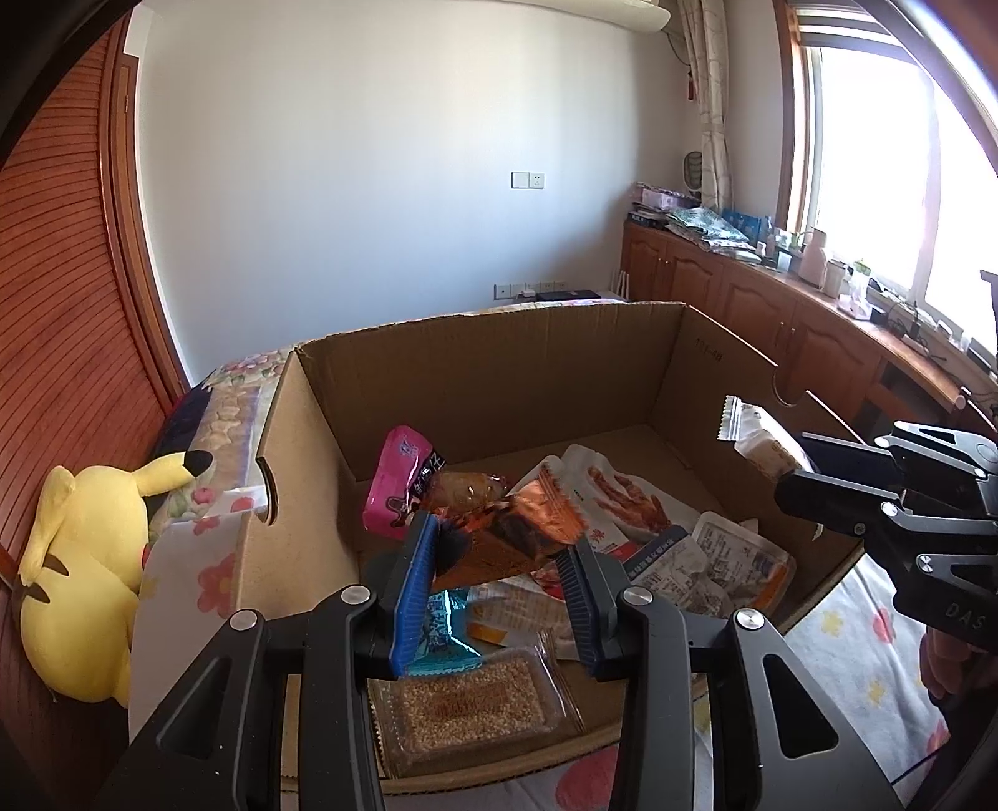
The camera is separated from the teal pack @ (x=446, y=631) by 16.0 centimetres.
The estimated width of the pink pack @ (x=399, y=483) is 3.2 centimetres.
Of the two, the box @ (x=473, y=380) and the copper pack @ (x=531, y=521), the one nearest the camera is the copper pack.
For the pink pack @ (x=399, y=483) versus the sesame bar @ (x=471, y=698), closer to the camera is the sesame bar.
